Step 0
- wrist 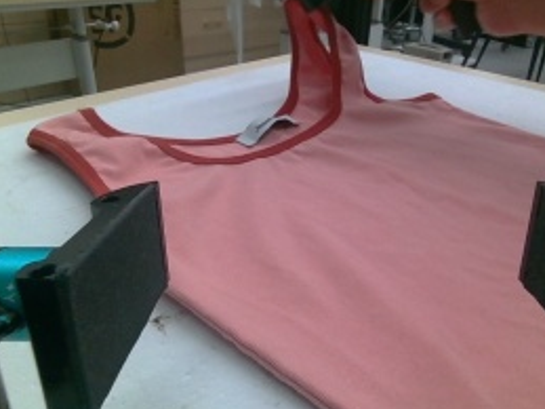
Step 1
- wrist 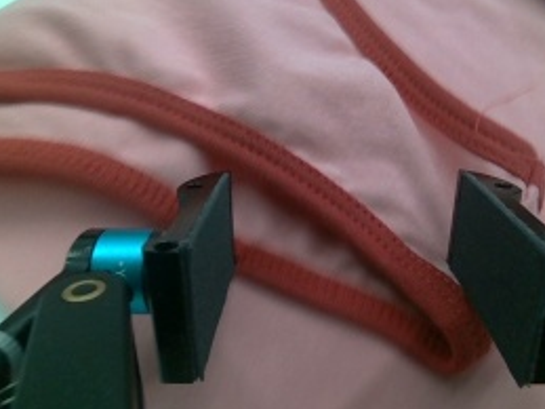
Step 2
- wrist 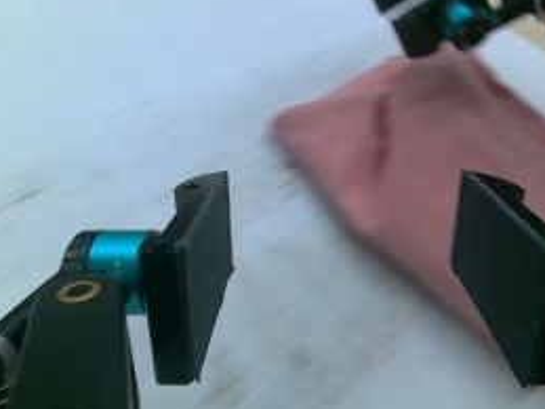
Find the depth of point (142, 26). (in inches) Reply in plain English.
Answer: It's roughly 12.0 inches from the lens.
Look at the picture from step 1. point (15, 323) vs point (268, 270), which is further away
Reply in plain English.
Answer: It would be point (268, 270).
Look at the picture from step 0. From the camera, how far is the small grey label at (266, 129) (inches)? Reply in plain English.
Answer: I'd say 13.4 inches.
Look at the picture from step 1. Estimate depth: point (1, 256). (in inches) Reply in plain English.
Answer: 3.8 inches.
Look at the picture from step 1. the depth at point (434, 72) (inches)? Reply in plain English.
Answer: 5.5 inches.
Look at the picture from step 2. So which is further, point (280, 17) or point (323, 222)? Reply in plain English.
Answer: I think point (280, 17).
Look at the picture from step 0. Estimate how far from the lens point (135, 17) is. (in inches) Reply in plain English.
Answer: Its depth is about 83.3 inches.
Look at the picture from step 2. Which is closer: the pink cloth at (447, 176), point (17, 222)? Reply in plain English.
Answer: Closer: point (17, 222)
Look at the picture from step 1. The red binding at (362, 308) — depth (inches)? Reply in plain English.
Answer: Close to 3.6 inches.
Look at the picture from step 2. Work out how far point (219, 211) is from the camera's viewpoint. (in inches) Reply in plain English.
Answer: Roughly 4.0 inches from the viewpoint.
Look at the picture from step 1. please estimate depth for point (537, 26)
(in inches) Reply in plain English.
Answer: Depth: 6.0 inches.
